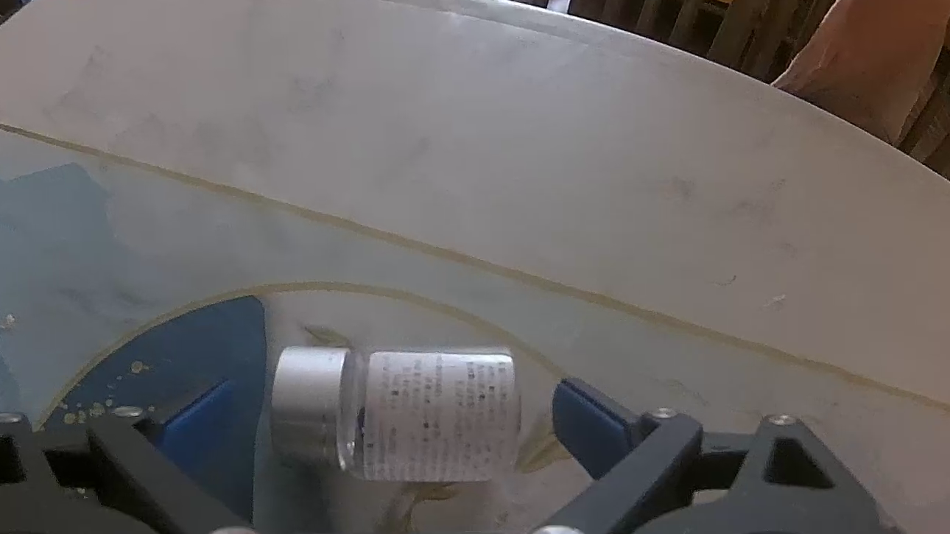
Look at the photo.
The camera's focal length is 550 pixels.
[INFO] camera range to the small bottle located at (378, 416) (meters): 0.143
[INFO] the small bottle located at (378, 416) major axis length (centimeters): 6.8
